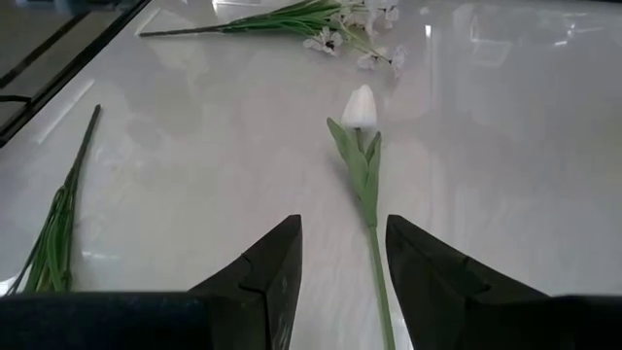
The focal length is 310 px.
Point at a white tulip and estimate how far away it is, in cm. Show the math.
Location: (360, 109)
Edges: (345, 106), (375, 106)
Apparent span = 375 − 345 = 30 px
Physical span ≈ 2.7 cm
Depth = focal length × physical span ÷ apparent span = 310 × 2.7 ÷ 30 = 27.9 cm
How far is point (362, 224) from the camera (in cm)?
24.9
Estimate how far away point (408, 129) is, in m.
0.30
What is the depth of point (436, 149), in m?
0.29
